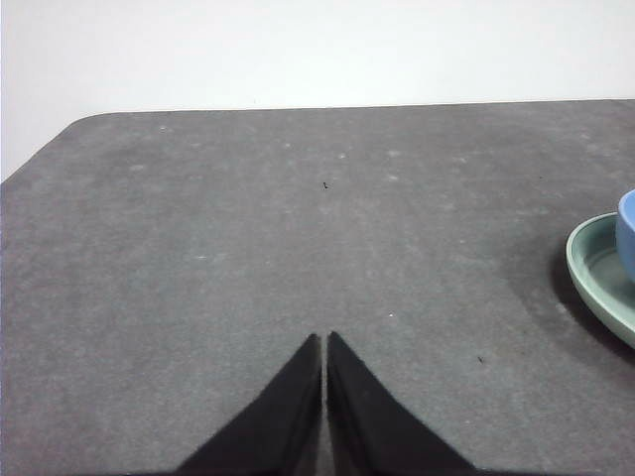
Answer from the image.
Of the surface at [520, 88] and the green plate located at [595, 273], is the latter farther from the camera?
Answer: no
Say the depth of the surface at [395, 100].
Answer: roughly 0.706m
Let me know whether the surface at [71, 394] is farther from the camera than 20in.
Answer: no
